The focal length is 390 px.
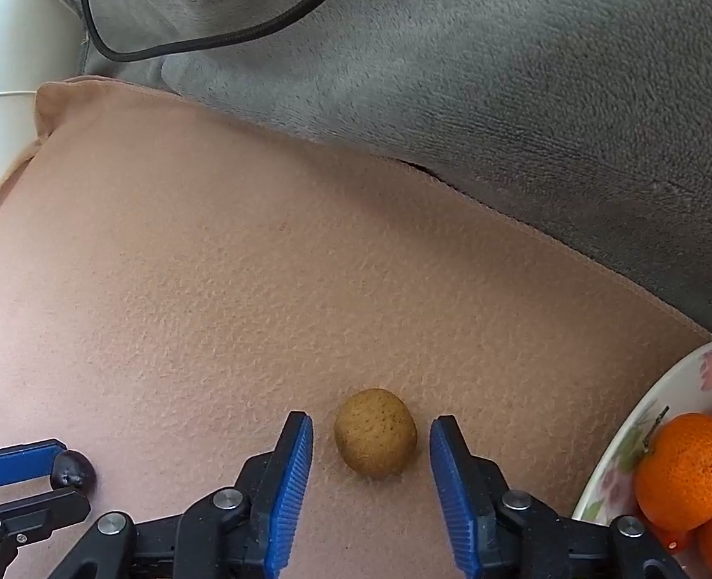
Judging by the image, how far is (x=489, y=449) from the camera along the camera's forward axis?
0.123m

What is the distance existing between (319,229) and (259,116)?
2.92 inches

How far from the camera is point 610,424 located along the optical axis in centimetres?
11.7

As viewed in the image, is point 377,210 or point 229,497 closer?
point 229,497

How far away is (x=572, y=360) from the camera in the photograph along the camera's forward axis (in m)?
0.129

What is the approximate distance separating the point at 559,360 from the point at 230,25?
195 millimetres

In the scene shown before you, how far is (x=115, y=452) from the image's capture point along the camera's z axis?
0.144 metres

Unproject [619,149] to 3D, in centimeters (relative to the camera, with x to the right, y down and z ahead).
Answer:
(6.1, -3.4, 7.2)

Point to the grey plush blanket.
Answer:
(556, 115)

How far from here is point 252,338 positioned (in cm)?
15.4

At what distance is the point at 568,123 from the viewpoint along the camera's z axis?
77 millimetres

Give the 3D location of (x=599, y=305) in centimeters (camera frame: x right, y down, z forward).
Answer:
(9.4, 0.4, 13.1)

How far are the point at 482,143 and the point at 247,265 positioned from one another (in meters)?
0.110

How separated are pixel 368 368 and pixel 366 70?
0.348 ft

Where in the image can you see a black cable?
[214, 41]

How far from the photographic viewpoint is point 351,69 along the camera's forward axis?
125 mm

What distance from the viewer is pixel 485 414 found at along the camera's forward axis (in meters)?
0.128

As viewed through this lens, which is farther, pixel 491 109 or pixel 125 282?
pixel 125 282

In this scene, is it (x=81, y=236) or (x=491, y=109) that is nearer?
(x=491, y=109)
